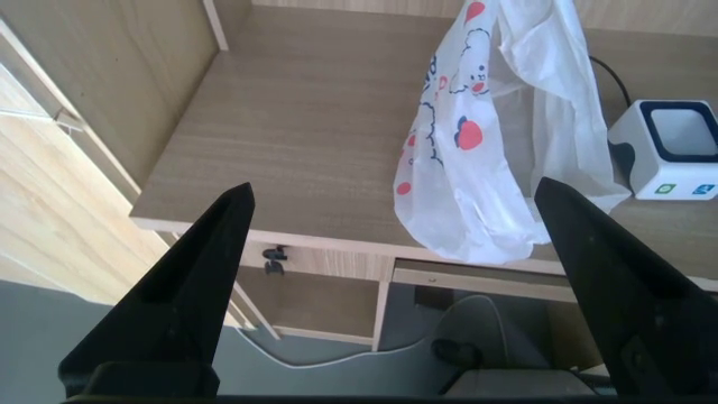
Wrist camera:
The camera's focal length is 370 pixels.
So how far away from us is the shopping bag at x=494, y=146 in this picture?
13 inches
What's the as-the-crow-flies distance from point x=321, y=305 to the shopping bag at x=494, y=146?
30 inches
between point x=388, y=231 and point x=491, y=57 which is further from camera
point x=491, y=57
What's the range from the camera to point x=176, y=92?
21 inches
